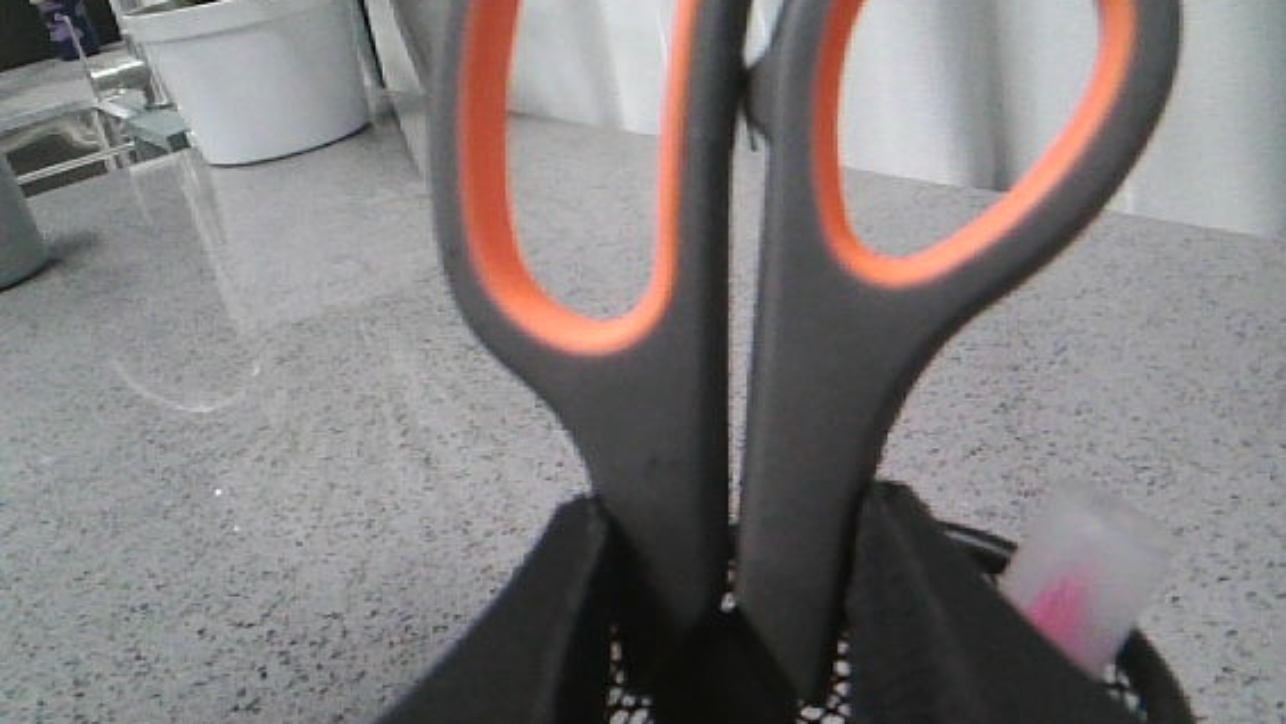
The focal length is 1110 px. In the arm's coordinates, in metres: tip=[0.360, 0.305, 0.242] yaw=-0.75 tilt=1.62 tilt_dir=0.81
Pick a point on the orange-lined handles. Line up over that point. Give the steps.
Orange-lined handles: at (681, 322)
Spot straight below the gripper: (743, 577)
Error right in the picture: about 0.000 m
Error up in the picture: about -0.011 m (measured in the arm's xy plane; from this camera angle, the point appears above the landing spot)
Picture right, in the arm's axes = (cos(yaw), sin(yaw)) = (cos(-0.75), sin(-0.75)) = (0.732, -0.682)
Picture up, in the arm's axes = (-sin(yaw), cos(yaw)) = (0.682, 0.732)
Move = error right * picture right + error up * picture up = 0.000 * (0.732, -0.682) + (-0.011) * (0.682, 0.732) = (-0.008, -0.008) m
Goal = tip + move = (0.360, 0.305) + (-0.008, -0.008) = (0.352, 0.297) m
Length of the move = sqrt((-0.008)^2 + (-0.008)^2) = 0.011 m
Already lined up (within 0.02 m)? 0.011 < 0.02, so yes
